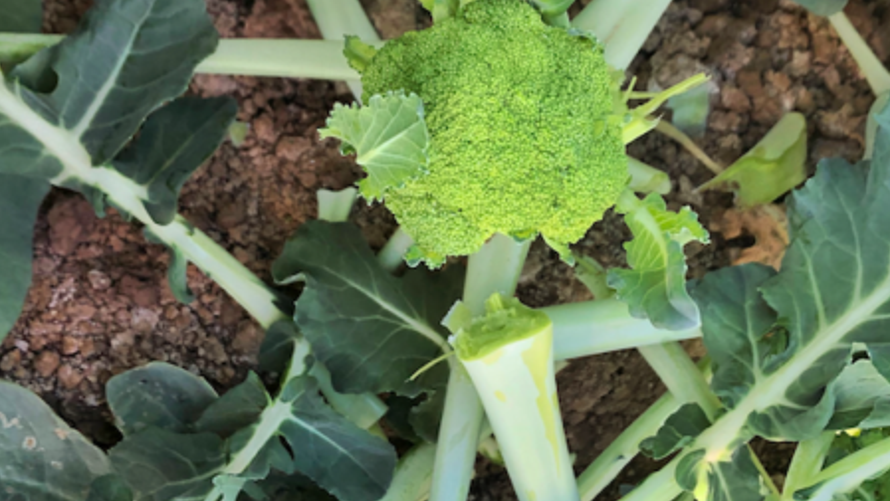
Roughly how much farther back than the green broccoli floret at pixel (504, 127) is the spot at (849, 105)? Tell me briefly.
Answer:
It's 19.7 cm deeper.
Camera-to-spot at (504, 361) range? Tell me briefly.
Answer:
55.6 cm.
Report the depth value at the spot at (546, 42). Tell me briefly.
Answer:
52.1 cm or so.
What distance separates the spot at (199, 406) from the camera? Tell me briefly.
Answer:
67.3 cm from the camera.
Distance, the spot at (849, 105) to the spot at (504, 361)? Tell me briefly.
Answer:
27.5 cm or so.
